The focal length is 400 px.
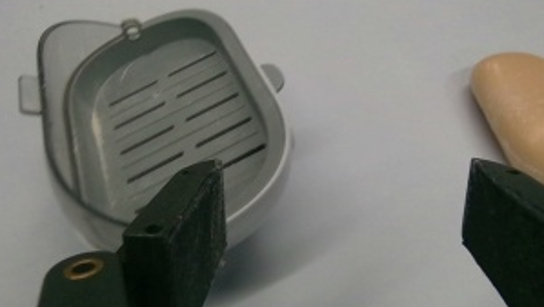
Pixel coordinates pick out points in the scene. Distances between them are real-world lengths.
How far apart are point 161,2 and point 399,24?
178mm

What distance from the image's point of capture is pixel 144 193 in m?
0.164

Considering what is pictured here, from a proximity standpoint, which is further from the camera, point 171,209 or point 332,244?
point 332,244

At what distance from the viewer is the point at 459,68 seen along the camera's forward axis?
0.251 metres

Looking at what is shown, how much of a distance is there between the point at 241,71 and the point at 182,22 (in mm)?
56

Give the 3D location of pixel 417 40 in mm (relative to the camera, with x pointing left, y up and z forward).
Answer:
(-102, 79, 270)

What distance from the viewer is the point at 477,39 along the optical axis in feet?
0.887

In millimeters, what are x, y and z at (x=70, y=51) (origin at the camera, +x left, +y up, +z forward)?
(92, 47, 189)

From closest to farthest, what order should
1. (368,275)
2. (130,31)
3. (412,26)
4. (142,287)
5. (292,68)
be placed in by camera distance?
(142,287) < (368,275) < (130,31) < (292,68) < (412,26)

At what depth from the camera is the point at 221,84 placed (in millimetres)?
185

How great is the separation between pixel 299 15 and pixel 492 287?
0.219 metres

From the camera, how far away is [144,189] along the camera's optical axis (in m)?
0.165

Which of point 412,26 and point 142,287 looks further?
point 412,26

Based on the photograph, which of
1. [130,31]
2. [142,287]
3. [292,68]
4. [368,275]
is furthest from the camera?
[292,68]

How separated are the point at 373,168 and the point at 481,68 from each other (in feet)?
0.300

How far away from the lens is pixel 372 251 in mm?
173

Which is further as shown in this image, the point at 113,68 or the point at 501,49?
the point at 501,49

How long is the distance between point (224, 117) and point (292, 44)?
117 mm

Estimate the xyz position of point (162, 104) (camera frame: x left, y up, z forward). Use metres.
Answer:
(0.050, 0.023, 0.189)

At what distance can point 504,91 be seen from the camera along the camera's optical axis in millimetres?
204

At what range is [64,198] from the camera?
0.503 feet

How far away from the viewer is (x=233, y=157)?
0.161 metres

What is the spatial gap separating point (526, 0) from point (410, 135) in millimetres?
189
